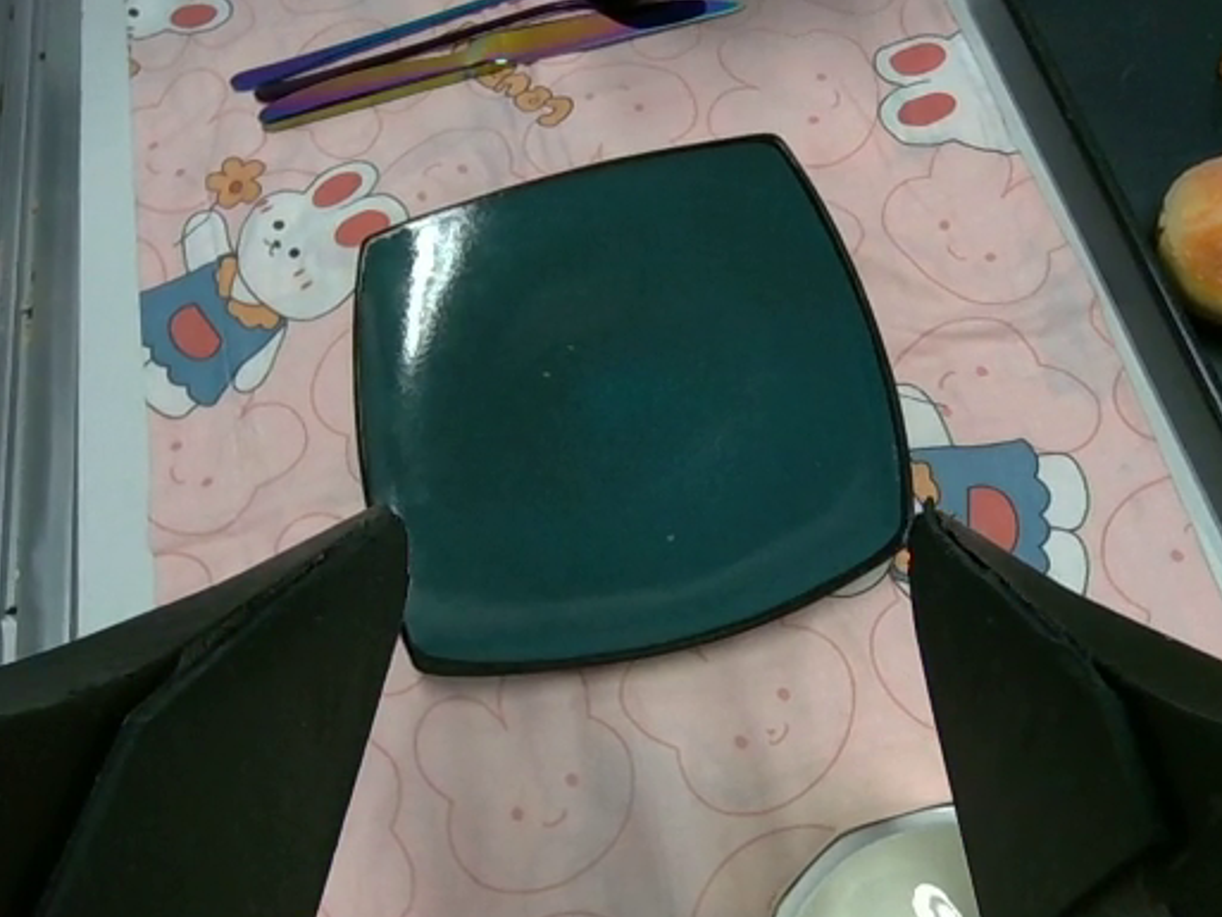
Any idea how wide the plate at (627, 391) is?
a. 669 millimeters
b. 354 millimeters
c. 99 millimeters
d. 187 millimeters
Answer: d
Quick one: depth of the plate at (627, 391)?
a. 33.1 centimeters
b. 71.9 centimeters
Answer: a
